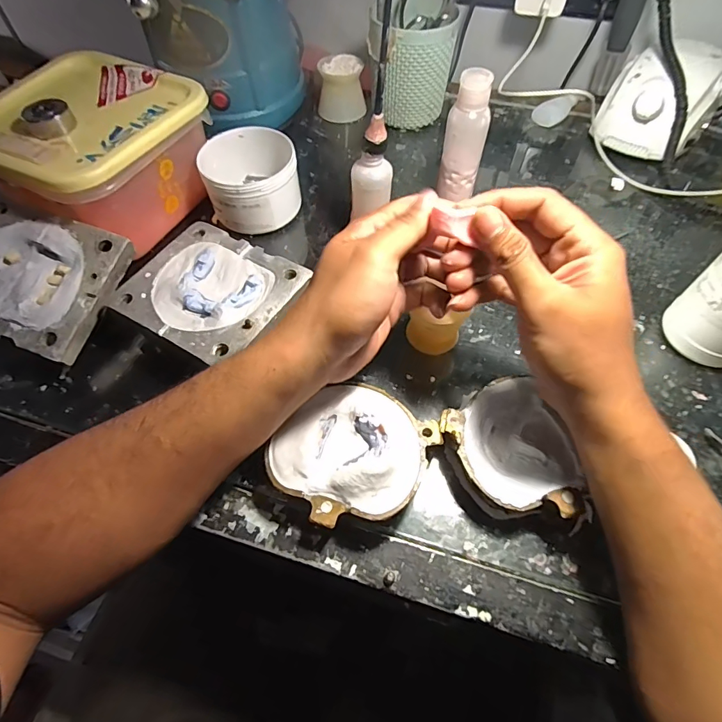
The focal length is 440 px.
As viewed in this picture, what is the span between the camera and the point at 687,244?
0.44m

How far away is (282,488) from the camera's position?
27.9cm

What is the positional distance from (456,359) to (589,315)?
14.7 cm

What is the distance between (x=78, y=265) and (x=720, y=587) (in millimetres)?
465

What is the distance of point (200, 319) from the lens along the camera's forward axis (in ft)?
1.11

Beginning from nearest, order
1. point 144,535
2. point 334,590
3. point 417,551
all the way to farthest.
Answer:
point 144,535
point 417,551
point 334,590

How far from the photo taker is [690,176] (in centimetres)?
49.5

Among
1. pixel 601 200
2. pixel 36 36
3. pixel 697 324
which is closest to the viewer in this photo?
pixel 697 324

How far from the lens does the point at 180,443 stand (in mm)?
244

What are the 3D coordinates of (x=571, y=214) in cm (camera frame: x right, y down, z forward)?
(11.5, -8.0, 23.8)

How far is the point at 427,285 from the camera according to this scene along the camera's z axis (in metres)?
0.31

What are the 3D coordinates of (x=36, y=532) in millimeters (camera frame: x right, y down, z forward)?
(-172, 91, 229)

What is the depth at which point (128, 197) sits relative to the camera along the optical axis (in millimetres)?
369

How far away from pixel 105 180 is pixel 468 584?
39.3 cm

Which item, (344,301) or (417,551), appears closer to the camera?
(344,301)

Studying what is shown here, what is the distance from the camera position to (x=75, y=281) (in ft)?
1.14

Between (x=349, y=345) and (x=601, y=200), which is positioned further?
(x=601, y=200)

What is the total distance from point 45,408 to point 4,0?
826 mm

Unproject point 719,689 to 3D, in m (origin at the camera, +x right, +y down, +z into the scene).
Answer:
(0.164, 0.150, 0.201)

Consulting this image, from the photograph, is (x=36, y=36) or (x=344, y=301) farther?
(x=36, y=36)

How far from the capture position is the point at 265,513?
0.30 metres

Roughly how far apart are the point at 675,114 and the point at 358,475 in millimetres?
509

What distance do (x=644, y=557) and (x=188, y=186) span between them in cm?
46.7
